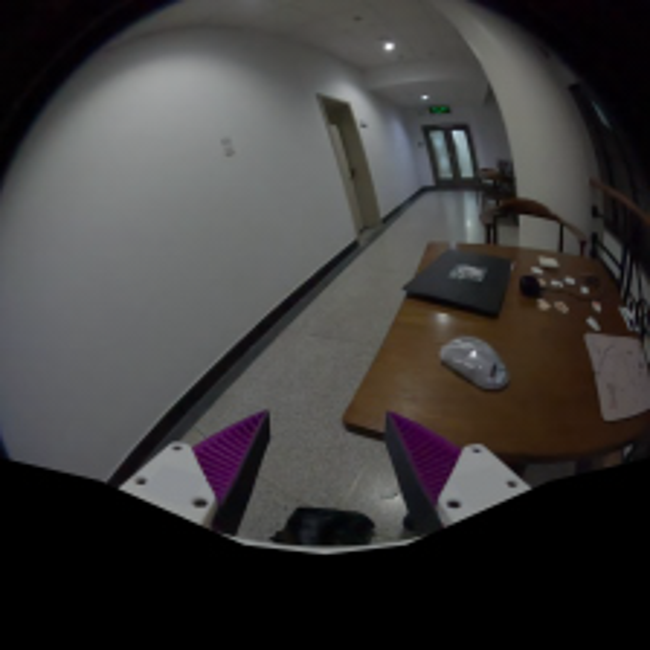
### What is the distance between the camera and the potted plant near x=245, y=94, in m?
I can't tell, because I don't see any potted plant.

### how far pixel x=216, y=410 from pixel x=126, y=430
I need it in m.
They're about 0.68 metres apart.

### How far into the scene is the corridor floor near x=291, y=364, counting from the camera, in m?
The corridor floor near x=291, y=364 sits about 1.72 metres away.

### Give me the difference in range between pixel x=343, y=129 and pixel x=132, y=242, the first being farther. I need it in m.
It's 1.87 metres deeper.

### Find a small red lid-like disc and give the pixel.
This image doesn't seem to have a small red lid-like disc in it.

